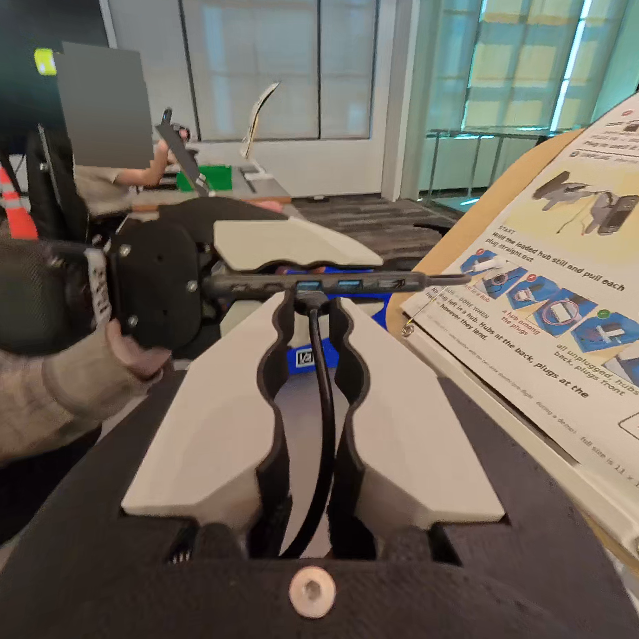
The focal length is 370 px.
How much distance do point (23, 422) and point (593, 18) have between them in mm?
7309

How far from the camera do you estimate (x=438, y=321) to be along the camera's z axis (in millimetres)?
306

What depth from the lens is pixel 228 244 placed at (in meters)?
0.203

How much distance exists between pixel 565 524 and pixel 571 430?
0.163m

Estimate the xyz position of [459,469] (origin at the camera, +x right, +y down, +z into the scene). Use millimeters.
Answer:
(26, 29, 70)

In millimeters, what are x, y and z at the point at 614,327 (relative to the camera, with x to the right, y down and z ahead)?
(174, 5, 224)

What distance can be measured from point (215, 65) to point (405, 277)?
5.266 metres

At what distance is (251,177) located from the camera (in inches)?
94.93

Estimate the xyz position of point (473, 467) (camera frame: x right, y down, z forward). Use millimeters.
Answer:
(29, 28, 71)

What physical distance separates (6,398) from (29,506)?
10.9 cm

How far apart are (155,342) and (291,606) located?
189mm

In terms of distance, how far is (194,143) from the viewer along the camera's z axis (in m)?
4.582

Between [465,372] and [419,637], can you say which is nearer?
[419,637]

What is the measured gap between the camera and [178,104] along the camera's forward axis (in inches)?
176.22

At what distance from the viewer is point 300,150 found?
197.05 inches

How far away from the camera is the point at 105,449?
0.072m

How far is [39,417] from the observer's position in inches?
12.55

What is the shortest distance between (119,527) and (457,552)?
0.054 metres

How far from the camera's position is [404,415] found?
81 millimetres
